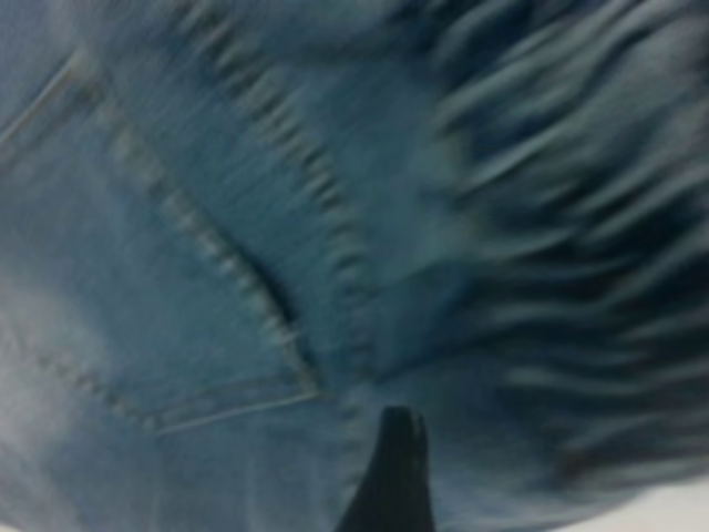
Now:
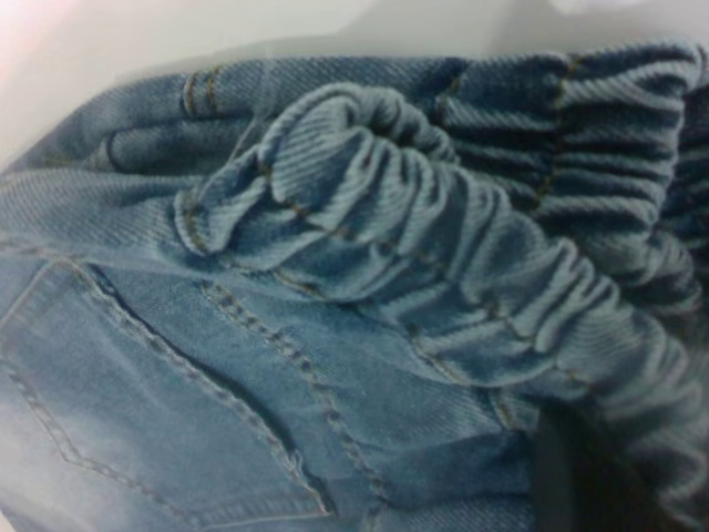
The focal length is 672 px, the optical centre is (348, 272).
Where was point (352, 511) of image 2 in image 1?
[343, 393]
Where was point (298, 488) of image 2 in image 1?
[283, 368]
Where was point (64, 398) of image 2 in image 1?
[26, 264]
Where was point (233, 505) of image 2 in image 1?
[200, 395]
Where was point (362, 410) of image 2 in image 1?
[388, 269]
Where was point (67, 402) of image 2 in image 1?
[27, 269]
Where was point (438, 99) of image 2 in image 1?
out of view
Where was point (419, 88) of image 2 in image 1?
out of view
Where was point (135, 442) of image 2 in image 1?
[100, 321]
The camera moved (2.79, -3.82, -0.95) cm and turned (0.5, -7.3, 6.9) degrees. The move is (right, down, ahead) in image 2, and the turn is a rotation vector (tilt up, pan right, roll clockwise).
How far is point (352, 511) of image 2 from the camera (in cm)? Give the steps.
Same point in image 1: (343, 393)
Lens distortion: small
Corrected for the turn = (343, 393) rotated by (-0.5, 7.3, -6.9) degrees = (444, 395)
Shift in y = 395 − 511 = -116 px
Pixels from centre = 395 − 272 = 123 px
Depth = (focal length × move down − pixels from centre × move ahead) / shift = (672 × (-3.82) − 123 × (-0.95)) / (-116) = (-2567.04 − (-116.85)) / (-116) = -2450.19 / (-116) = 21.1 cm
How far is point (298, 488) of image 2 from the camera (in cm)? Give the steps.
Same point in image 1: (283, 368)
Lens distortion: small
Corrected for the turn = (283, 368) rotated by (-0.5, 7.3, -6.9) degrees = (381, 376)
Shift in y = 376 − 488 = -112 px
Pixels from centre = 376 − 272 = 104 px
Depth = (focal length × move down − pixels from centre × move ahead) / shift = (672 × (-3.82) − 104 × (-0.95)) / (-112) = (-2567.04 − (-98.8)) / (-112) = -2468.24 / (-112) = 22.0 cm
